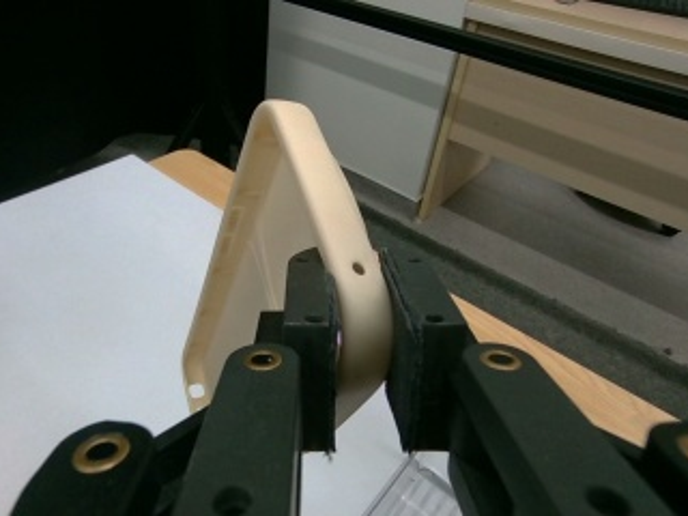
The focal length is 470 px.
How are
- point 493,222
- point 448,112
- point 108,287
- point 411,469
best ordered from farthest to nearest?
point 493,222 → point 448,112 → point 108,287 → point 411,469

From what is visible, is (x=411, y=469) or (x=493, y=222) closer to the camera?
(x=411, y=469)

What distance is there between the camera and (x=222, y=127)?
164.8 centimetres

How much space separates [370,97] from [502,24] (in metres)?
0.493

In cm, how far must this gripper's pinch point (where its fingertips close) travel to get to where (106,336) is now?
38.6

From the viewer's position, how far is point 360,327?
87 mm

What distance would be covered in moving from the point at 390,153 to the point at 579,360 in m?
0.875

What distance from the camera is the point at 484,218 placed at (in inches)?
70.96

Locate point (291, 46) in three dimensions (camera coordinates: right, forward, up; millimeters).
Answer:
(-191, 1672, 765)

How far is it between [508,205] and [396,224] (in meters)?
0.497

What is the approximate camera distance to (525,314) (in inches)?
56.77

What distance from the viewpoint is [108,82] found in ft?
4.330

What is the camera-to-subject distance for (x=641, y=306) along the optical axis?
1.521 metres

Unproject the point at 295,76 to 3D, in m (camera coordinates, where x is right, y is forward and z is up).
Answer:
(-0.182, 1.727, 0.677)

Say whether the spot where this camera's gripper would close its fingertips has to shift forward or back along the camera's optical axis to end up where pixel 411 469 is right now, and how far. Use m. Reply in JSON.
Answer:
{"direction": "forward", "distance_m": 0.250}

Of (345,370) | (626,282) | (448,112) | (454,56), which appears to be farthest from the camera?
(626,282)

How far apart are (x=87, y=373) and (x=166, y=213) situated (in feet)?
0.787

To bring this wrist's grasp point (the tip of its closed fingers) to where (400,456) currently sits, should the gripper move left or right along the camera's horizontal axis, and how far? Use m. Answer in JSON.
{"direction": "right", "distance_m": 0.043}

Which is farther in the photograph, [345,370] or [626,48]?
[626,48]

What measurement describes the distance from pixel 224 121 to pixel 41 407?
141.3 cm

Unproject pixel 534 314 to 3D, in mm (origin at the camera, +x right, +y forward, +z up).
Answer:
(572, 1445, -172)

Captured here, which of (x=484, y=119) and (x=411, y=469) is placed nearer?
(x=411, y=469)

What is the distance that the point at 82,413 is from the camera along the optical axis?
0.360 m

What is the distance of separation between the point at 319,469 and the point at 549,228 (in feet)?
5.462

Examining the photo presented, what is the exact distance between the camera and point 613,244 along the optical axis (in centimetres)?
176.7

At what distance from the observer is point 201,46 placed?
143.5 cm

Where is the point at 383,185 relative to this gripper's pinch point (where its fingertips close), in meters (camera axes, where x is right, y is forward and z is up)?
(0.143, 1.635, 0.274)
